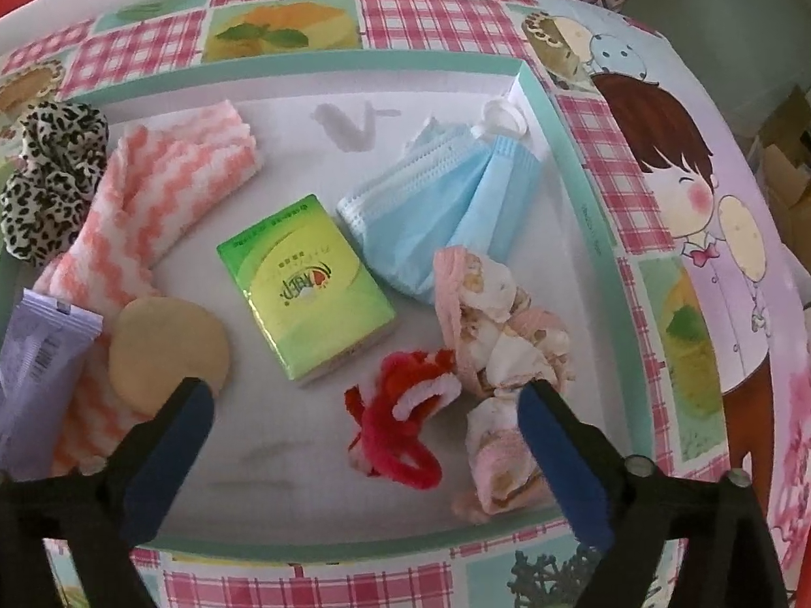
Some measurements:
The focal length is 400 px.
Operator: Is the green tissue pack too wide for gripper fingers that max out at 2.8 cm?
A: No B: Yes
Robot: B
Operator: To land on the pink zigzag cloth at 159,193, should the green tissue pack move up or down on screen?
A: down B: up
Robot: B
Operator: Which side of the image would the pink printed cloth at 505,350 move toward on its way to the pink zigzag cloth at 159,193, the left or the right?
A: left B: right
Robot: A
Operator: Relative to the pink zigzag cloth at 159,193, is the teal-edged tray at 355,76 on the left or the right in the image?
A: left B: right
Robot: B
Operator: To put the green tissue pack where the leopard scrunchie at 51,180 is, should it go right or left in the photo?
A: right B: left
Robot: B
